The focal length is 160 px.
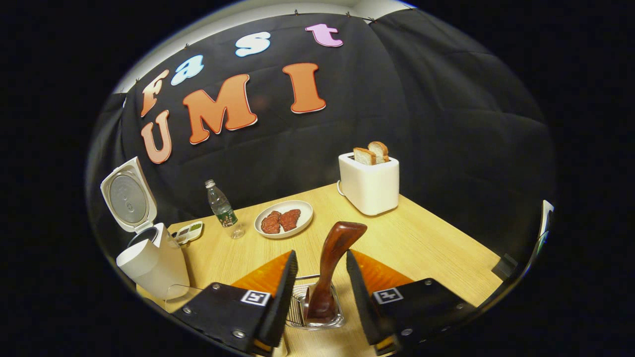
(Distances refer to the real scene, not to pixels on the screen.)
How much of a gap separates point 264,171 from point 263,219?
28.1 centimetres

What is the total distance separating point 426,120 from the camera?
2.003 feet

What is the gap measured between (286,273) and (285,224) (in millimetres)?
380

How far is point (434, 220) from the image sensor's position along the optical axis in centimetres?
32.7

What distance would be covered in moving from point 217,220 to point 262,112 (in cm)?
57.6

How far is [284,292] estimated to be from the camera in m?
0.08

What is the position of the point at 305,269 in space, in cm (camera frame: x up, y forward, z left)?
(-21.3, 29.4, 3.1)

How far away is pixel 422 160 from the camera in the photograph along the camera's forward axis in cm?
72.0

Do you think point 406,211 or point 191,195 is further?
point 191,195

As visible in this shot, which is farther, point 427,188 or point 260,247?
point 427,188

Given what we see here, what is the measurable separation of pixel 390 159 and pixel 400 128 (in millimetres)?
503

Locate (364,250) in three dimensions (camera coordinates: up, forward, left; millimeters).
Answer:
(-172, 315, -99)

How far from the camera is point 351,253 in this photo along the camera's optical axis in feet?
0.43

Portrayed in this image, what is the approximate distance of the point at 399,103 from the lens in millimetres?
694

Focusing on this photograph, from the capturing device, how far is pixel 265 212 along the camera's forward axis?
0.55 meters

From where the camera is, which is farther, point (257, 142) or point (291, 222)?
point (257, 142)

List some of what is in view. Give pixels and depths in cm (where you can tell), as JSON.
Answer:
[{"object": "rice cooker", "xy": [151, 263]}, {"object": "plate", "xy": [284, 218], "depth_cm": 49.9}, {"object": "bench", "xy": [421, 248], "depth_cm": 26.3}, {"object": "small divided dish", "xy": [188, 232], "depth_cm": 48.3}, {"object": "water bottle", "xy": [221, 210]}, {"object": "wooden spoon", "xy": [331, 267], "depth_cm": 13.9}]

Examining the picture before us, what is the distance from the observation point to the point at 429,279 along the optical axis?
60mm
